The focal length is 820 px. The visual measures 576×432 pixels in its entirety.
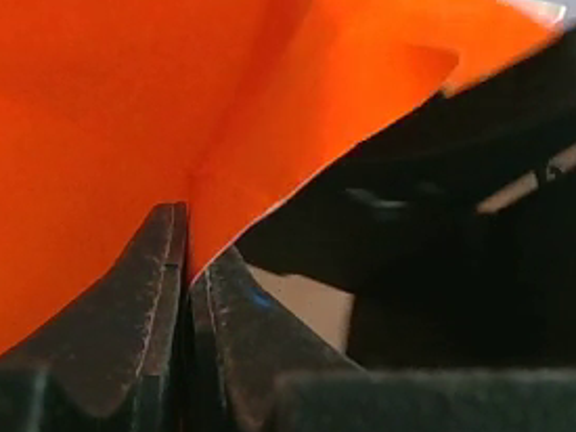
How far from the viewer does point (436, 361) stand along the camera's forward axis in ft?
0.584

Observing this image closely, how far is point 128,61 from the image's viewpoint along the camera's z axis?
181 mm

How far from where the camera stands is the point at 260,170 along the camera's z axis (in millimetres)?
135

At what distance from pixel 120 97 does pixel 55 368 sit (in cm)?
11.6

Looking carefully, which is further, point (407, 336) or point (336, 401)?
point (407, 336)

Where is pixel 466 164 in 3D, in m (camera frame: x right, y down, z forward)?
(0.034, -0.010, 0.165)

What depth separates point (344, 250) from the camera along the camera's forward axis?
7.85 inches

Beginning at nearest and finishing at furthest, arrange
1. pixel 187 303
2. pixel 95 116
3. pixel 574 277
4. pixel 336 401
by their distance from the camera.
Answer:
pixel 336 401 < pixel 187 303 < pixel 574 277 < pixel 95 116

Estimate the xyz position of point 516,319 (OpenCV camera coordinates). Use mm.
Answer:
(42, 19, 162)

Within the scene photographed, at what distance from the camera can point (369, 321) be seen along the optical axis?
204 millimetres

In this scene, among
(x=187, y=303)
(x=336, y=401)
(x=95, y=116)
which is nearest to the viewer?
(x=336, y=401)

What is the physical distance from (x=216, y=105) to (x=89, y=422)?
0.140 m

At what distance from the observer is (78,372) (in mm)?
76

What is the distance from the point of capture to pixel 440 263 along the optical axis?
0.621 feet

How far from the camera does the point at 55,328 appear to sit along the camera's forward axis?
0.088 metres

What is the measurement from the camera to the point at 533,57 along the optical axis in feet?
0.520

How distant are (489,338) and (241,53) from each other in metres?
0.075

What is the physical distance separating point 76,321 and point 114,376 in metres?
0.017

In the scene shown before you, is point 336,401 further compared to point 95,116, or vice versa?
point 95,116

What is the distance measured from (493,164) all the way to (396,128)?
0.020 m

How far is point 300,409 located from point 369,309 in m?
0.174

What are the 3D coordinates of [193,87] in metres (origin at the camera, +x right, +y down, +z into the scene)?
(-0.021, -0.028, 0.176)

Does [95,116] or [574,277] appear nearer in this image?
[574,277]
